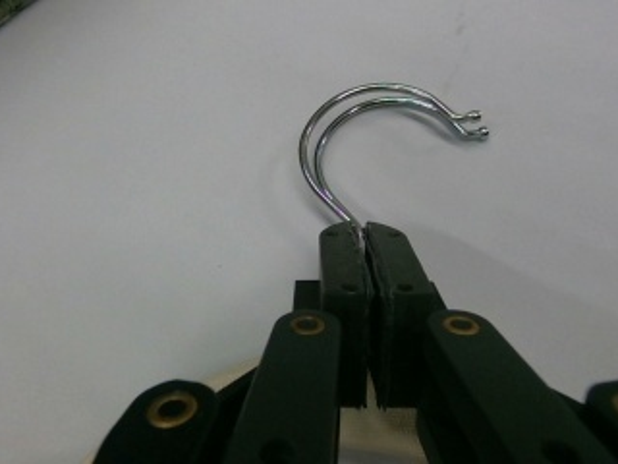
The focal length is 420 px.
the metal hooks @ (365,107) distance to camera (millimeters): 135
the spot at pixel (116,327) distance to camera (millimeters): 116
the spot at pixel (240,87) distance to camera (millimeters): 149
